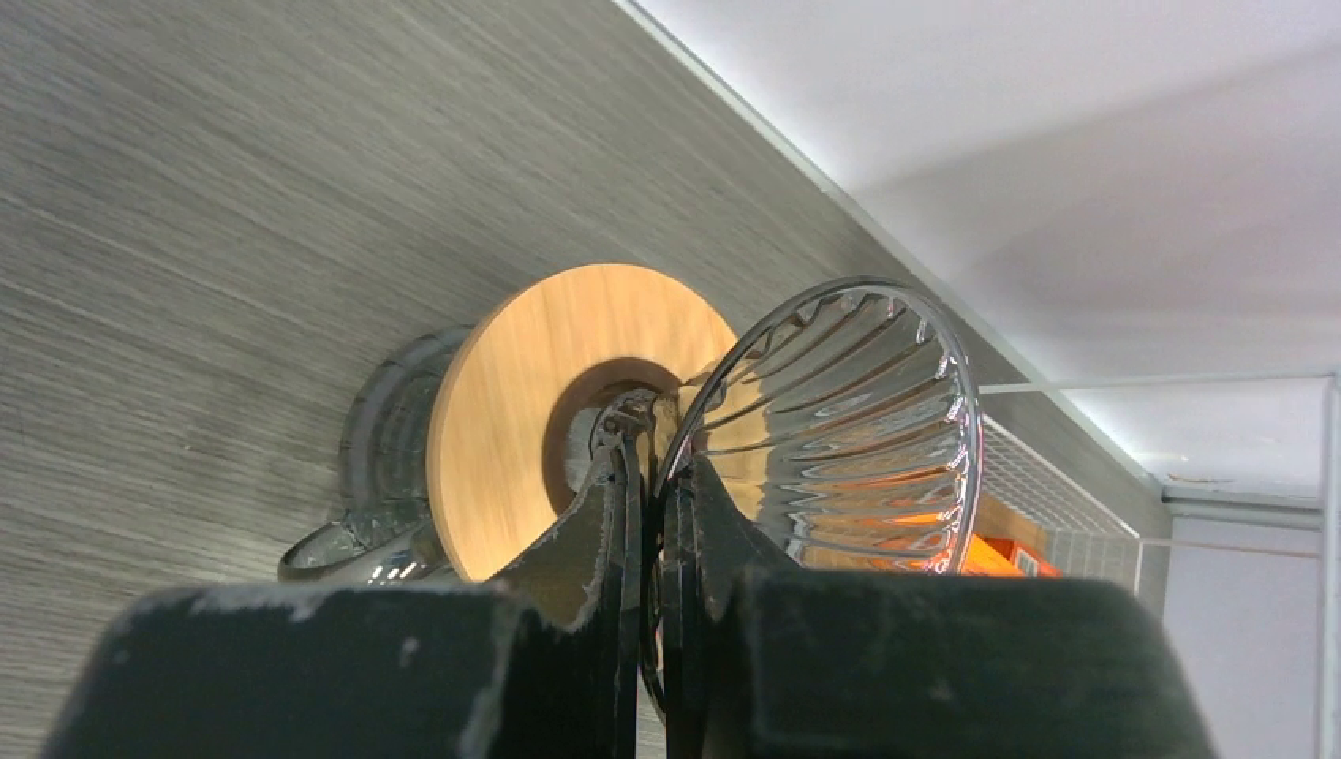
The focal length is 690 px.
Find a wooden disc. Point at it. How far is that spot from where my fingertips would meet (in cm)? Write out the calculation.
Where the fingertips would meet: pixel (655, 465), depth ≈ 14.9 cm
Wooden disc: pixel (608, 328), depth ≈ 20.9 cm
Ahead = object depth - fingertip depth = 20.9 - 14.9 = 6.0 cm
Right of the fingertips ≈ -1.6 cm
Down from the fingertips ≈ -3.4 cm
Straight-line distance = sqrt(ahead^2 + right^2 + down^2) = sqrt(6.0^2 + (-1.6)^2 + (-3.4)^2) = 7.1 cm
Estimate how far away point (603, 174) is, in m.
0.337
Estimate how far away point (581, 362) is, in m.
0.203
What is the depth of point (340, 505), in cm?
26.0
